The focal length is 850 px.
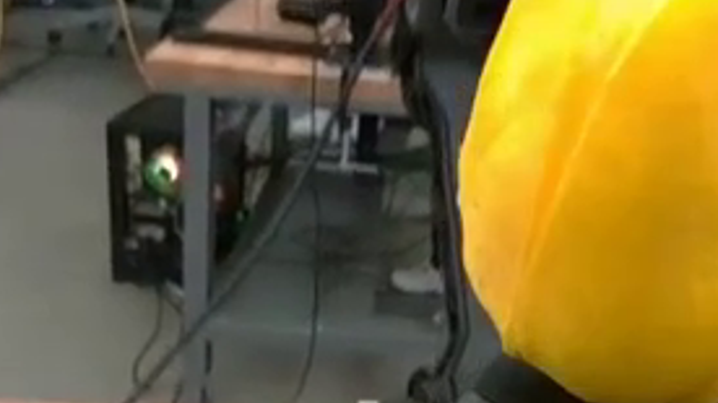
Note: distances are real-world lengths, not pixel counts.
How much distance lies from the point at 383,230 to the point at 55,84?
85.54 inches

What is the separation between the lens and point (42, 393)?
6.963ft

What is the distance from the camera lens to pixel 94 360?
7.360ft

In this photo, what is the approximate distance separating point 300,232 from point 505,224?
250.5cm

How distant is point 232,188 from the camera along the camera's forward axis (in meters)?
2.58

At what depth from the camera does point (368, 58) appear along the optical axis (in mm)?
1791

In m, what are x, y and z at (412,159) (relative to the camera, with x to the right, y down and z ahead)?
(0.182, -0.135, 2.735)

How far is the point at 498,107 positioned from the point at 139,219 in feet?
8.20

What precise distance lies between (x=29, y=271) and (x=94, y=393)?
64.4 cm

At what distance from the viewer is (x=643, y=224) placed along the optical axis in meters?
0.07

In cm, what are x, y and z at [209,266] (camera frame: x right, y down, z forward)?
(-33.9, 15.2, 211.4)

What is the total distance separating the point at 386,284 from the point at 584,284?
2.26 m

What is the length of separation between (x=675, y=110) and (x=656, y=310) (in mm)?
18

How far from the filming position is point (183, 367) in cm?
213.1

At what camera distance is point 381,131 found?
2.75 metres

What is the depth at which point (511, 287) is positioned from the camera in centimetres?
8.3

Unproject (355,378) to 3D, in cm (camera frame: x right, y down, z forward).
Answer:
(0.2, 43.3, 212.6)

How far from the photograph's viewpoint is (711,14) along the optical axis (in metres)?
0.07
